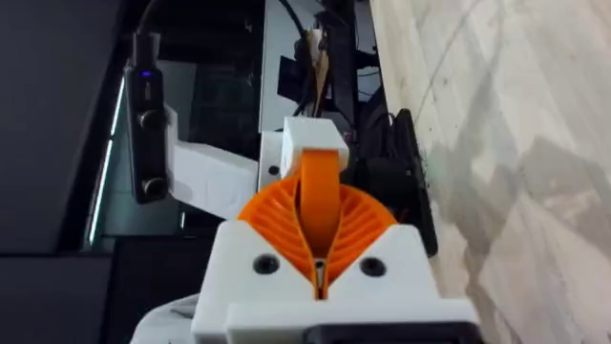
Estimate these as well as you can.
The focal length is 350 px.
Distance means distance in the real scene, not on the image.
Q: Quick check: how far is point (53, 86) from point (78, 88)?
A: 0.12 m
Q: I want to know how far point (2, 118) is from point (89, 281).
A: 0.97 m
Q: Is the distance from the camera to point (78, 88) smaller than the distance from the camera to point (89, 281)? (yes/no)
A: No
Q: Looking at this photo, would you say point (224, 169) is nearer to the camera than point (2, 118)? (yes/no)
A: Yes
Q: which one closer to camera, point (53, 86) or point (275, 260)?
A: Point (275, 260)
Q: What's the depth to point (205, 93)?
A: 2.67 m
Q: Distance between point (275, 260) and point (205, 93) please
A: 2.72 m
